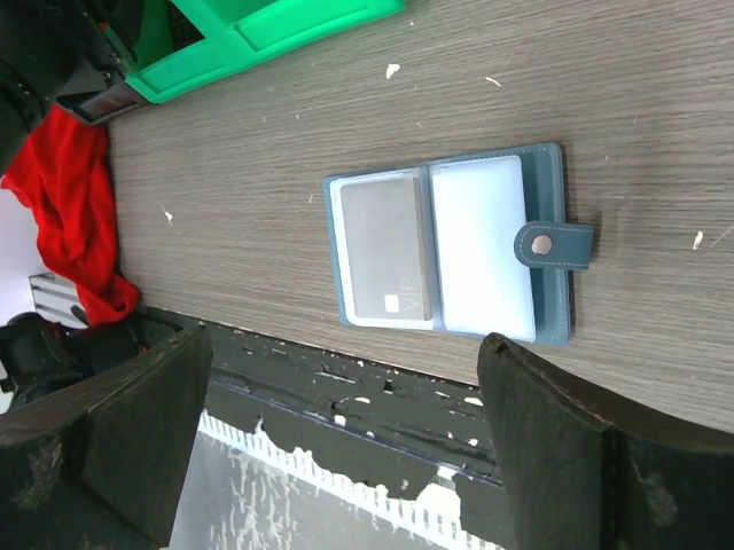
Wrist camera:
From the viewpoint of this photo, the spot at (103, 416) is 8.5 centimetres away.
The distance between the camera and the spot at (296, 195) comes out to 36.2 centimetres.
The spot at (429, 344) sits 32.1 centimetres from the camera.
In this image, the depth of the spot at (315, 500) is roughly 42.3 centimetres.
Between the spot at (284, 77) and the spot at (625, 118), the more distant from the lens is the spot at (284, 77).
